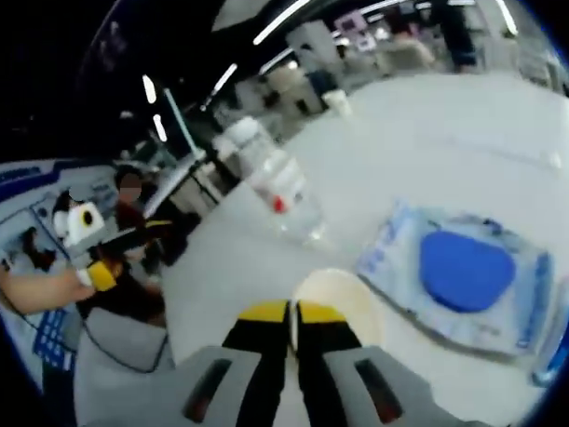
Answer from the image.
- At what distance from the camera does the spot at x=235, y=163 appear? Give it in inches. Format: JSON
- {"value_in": 76.1}
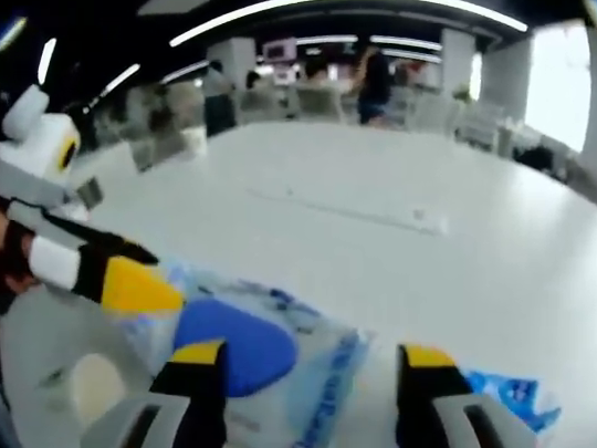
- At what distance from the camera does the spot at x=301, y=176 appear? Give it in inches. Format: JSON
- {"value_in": 16.5}
